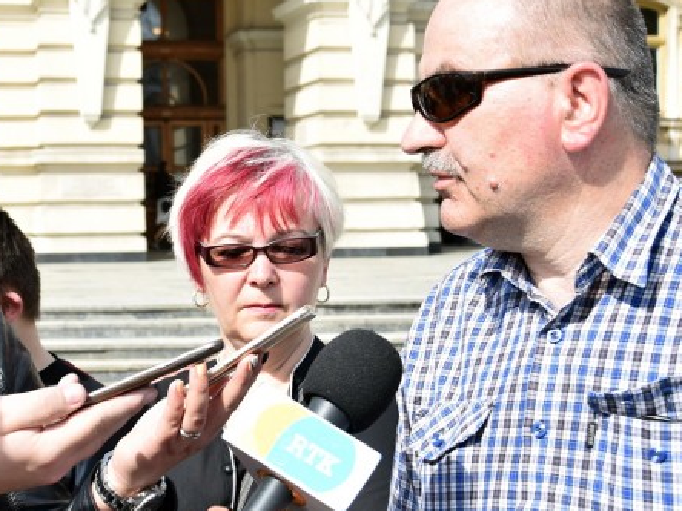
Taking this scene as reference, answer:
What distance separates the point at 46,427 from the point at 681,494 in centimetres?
102

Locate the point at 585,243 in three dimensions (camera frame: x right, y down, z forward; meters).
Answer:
(0.44, -0.02, 2.19)

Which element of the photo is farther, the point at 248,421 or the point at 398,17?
the point at 398,17

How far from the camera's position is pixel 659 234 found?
6.97 feet

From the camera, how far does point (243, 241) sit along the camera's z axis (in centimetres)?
309

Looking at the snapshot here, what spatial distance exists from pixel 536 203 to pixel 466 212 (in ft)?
0.42

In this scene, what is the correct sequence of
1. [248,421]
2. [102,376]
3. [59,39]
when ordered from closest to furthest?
[248,421] → [102,376] → [59,39]

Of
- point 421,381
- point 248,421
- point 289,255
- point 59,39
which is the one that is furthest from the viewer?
point 59,39

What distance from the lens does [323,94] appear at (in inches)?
718

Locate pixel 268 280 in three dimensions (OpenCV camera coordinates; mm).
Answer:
(-193, 65, 3083)

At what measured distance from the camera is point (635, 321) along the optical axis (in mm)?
2073

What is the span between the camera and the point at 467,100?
2186mm

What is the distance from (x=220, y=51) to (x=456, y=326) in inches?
779

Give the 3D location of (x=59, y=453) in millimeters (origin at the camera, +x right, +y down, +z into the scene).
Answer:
(-449, 317, 1833)

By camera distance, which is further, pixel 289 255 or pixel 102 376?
pixel 102 376

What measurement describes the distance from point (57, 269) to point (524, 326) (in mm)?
14705

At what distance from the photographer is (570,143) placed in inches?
85.1

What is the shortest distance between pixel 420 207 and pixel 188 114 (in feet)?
16.9

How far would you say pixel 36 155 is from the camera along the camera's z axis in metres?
17.0

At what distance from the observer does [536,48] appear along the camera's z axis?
2.16m

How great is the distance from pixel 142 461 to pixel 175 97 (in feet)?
64.7

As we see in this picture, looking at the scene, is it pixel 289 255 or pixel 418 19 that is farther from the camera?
pixel 418 19

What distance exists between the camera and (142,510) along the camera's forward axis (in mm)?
2128
